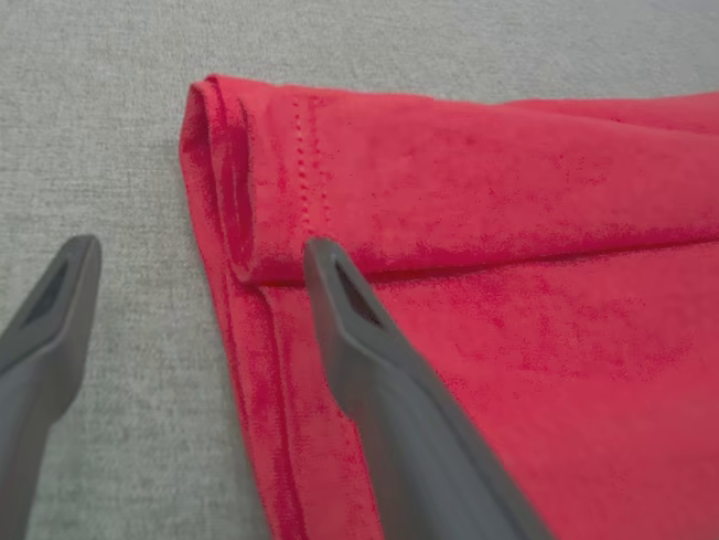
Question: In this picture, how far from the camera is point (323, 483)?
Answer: 0.107 meters

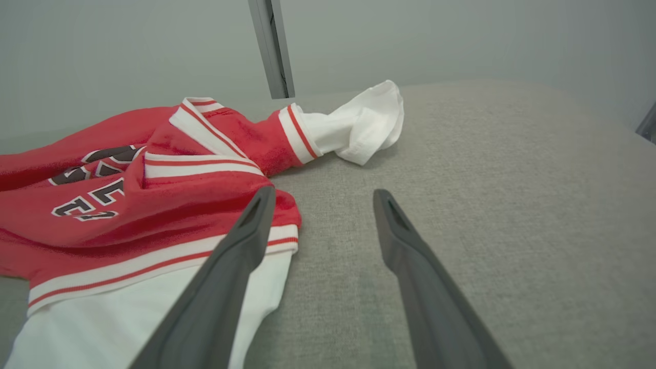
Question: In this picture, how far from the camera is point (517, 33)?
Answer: 0.540 meters

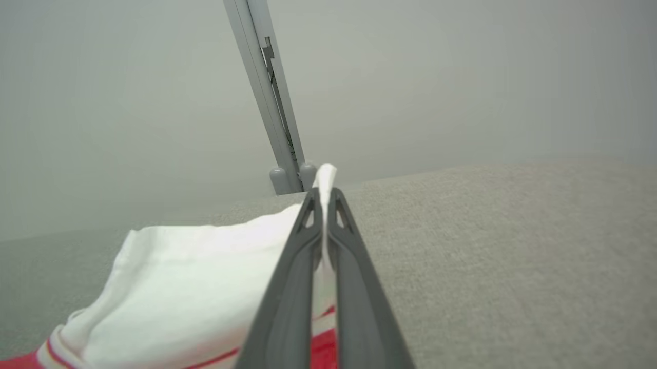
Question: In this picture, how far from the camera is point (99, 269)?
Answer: 0.242 meters

